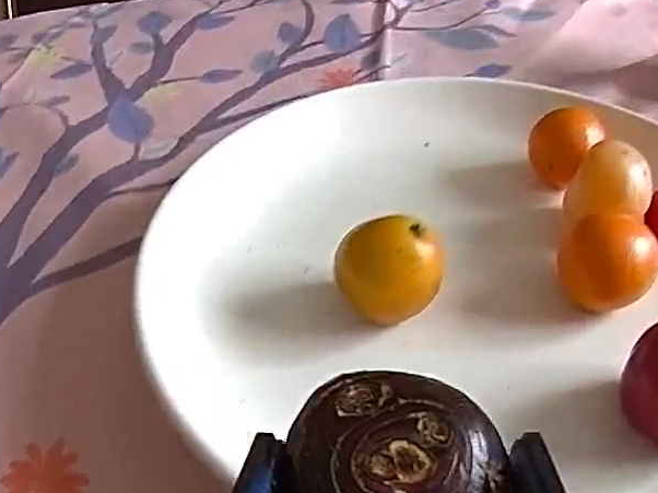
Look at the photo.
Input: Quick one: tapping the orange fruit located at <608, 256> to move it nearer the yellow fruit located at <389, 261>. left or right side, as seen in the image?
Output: right
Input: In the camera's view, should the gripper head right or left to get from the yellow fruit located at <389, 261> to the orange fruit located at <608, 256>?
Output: right
